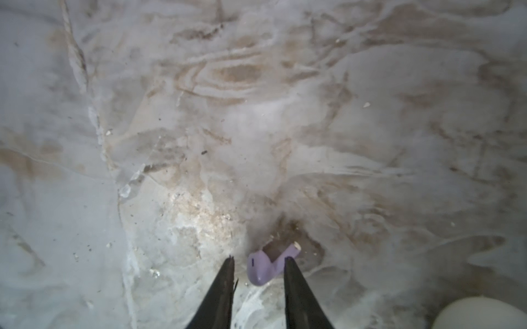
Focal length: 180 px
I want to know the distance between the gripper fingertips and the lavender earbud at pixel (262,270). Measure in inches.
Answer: Approximately 0.3 in.
